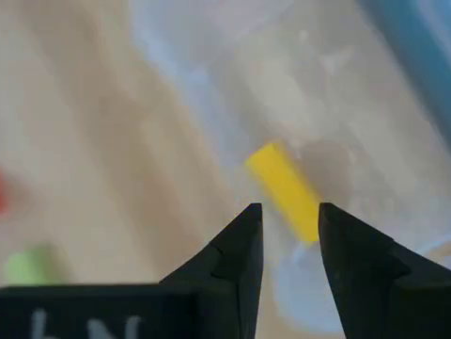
Fingertips: closer than 0.2 m to the yellow block at (284,190)? Reply YES or NO.
YES

